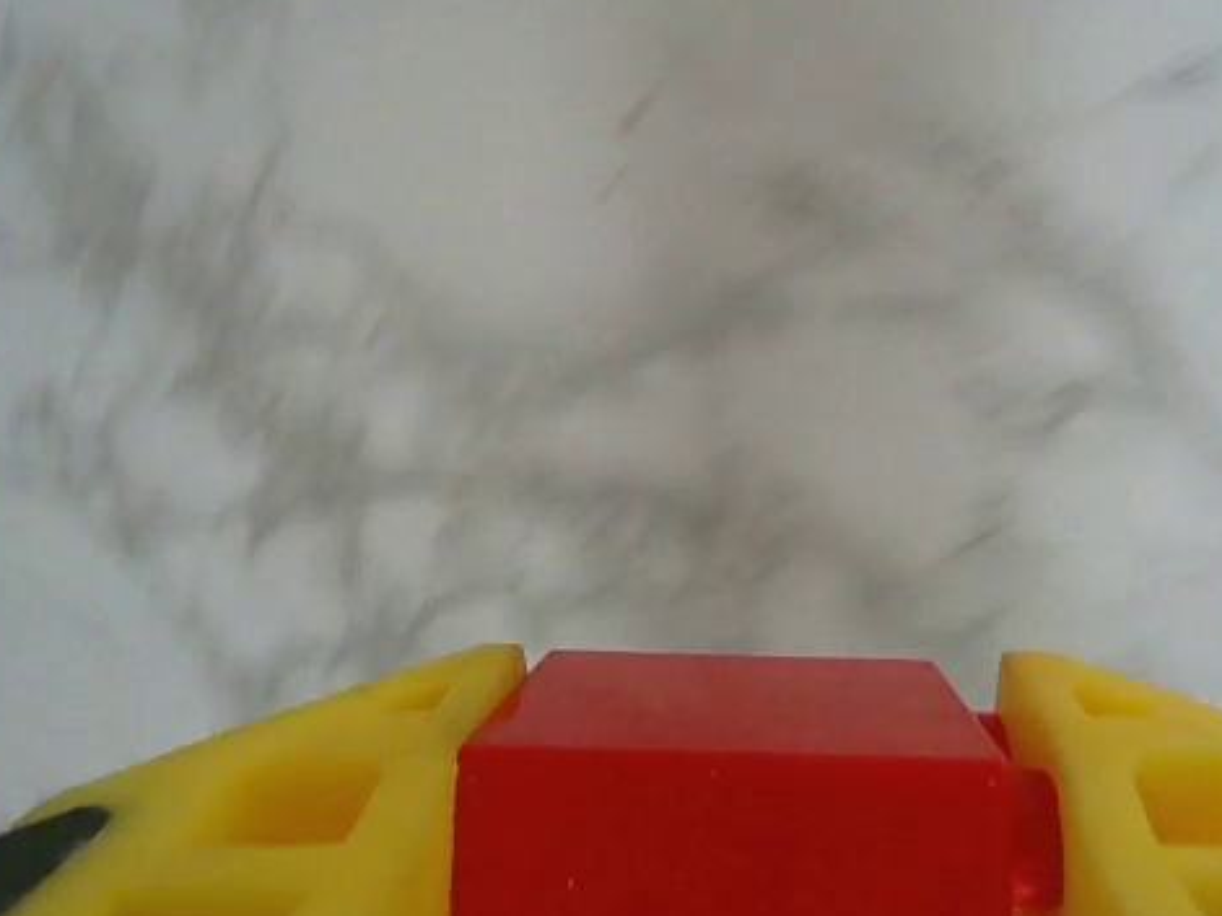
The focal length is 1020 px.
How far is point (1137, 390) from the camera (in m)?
0.196
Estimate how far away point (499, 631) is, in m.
0.205
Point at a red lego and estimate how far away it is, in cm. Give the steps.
Pixel: (732, 727)
Opposite edges: (457, 791), (1013, 791)
Size in pixels = 1013 - 457 = 556 px
Actual size ~ 3.9 cm
Depth = focal length * actual size / size in pixels = 1020 * 3.9 / 556 = 7.2 cm
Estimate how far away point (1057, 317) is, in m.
0.202
